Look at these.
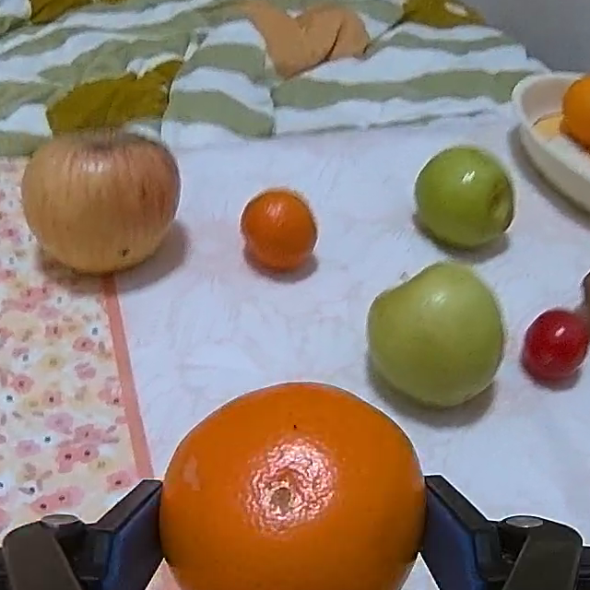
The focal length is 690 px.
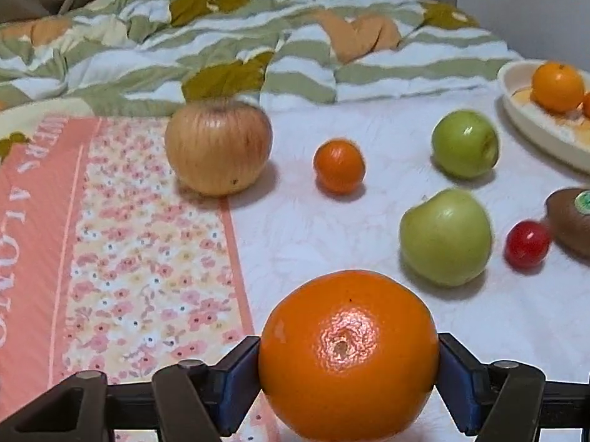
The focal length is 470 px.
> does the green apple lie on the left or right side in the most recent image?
right
